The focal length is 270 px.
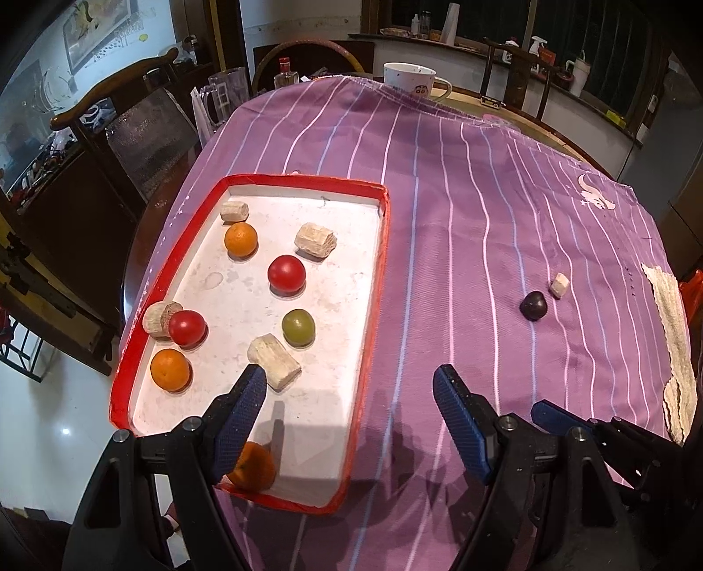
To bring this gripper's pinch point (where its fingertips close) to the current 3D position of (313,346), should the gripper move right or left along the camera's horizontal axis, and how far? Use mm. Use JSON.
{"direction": "left", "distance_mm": 29}

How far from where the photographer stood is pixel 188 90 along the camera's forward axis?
1.808 ft

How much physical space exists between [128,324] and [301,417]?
9.60 inches

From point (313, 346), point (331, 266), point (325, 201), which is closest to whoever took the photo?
point (313, 346)

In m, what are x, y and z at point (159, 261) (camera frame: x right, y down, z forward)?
(-0.229, -0.042, 0.263)

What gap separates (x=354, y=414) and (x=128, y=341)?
8.01 inches

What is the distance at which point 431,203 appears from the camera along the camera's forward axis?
288mm

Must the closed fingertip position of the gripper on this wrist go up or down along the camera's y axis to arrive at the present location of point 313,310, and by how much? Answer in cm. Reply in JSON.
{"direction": "up", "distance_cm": 2.2}

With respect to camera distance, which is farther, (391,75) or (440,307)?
(391,75)

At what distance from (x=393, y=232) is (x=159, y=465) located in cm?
26.7

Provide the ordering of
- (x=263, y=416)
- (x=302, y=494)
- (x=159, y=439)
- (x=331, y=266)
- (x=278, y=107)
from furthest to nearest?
(x=278, y=107)
(x=331, y=266)
(x=263, y=416)
(x=302, y=494)
(x=159, y=439)

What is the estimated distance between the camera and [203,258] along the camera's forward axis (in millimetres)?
256

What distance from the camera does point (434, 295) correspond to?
23.5cm

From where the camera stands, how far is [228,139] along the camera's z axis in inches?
12.75

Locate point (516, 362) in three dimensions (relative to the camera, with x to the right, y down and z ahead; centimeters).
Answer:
(14.8, 5.9, 20.3)

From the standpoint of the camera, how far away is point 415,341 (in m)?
0.21

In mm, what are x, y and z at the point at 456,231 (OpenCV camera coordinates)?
(115, -70, 271)

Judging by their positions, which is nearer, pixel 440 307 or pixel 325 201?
pixel 440 307

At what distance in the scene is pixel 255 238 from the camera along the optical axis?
246mm

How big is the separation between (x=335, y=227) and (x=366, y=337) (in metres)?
0.13

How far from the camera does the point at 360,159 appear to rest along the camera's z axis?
32.1 cm

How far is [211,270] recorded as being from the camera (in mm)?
248

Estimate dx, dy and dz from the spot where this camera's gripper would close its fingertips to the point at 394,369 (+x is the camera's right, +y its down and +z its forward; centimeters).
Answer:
(3.5, 2.2, 7.1)

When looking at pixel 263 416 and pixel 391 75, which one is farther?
pixel 391 75

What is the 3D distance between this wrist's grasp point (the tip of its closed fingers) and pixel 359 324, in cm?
9.2

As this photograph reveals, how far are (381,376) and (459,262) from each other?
5.50 inches

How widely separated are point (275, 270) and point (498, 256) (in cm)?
22.8
